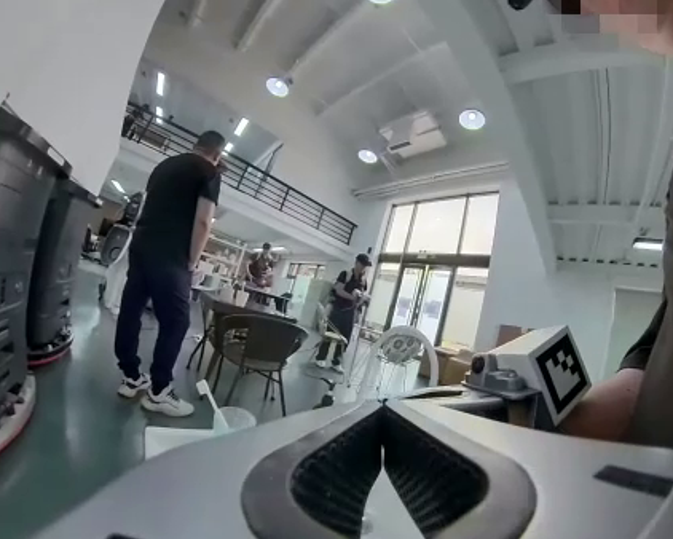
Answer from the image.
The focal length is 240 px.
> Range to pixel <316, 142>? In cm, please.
The depth of pixel <316, 142> is 625.3 centimetres.
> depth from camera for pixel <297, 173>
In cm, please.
In camera coordinates, pixel <297, 173> has a depth of 621.1 centimetres.
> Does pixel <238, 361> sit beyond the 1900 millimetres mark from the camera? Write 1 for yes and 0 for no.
0
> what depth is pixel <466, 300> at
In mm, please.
From where the picture was taken, pixel <466, 300> is about 4628 millimetres away.
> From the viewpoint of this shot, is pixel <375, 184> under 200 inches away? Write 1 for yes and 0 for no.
0
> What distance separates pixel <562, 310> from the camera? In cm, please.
Looking through the camera, pixel <562, 310> is about 286.6 centimetres away.
